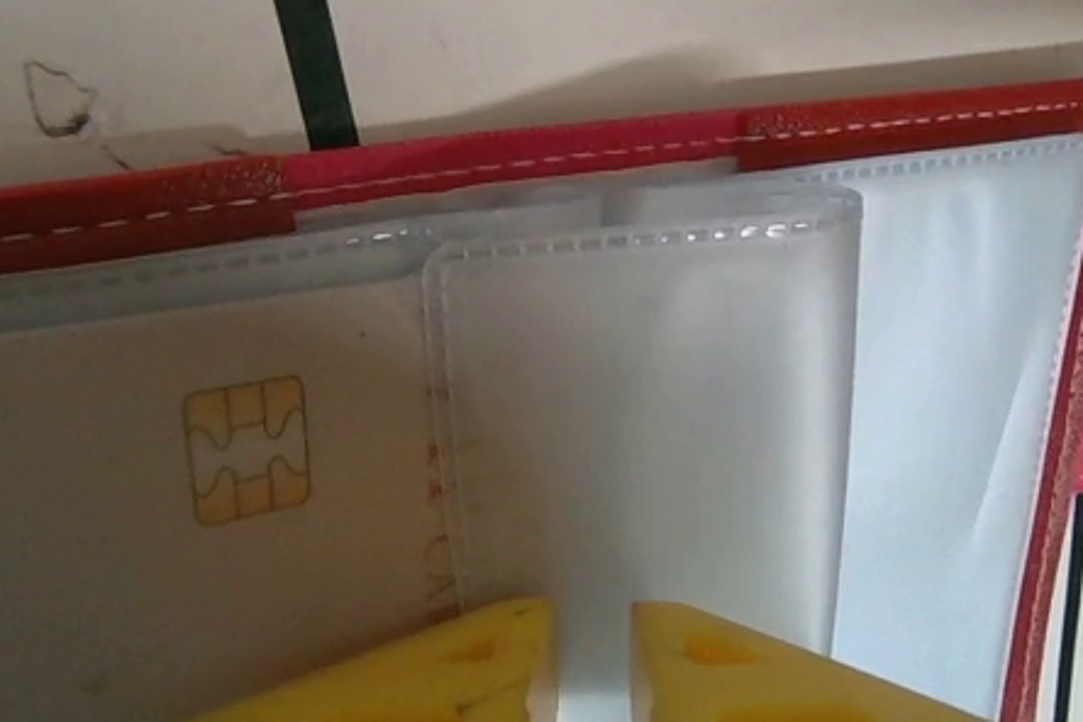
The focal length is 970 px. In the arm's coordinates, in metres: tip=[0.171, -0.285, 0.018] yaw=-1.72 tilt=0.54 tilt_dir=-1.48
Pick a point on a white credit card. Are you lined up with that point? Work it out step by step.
White credit card: pixel (91, 532)
Going straight down, the gripper lands at: (582, 632)
Gap right in the picture ≈ -0.041 m
Gap up in the picture ≈ 0.021 m
Picture right, in the arm's axes = (cos(yaw), sin(yaw)) = (cos(-1.72), sin(-1.72)) = (-0.149, -0.989)
Picture up, in the arm's axes = (-sin(yaw), cos(yaw)) = (0.989, -0.149)
Move = gap right * picture right + gap up * picture up = -0.041 * (-0.149, -0.989) + 0.021 * (0.989, -0.149) = (0.027, 0.037) m
Target = tip + move = (0.171, -0.285) + (0.027, 0.037) = (0.198, -0.248) m
Length of the move = sqrt(0.027^2 + 0.037^2) = 0.046 m
Lined up (within 0.02 m)? 0.046 >= 0.02, so no
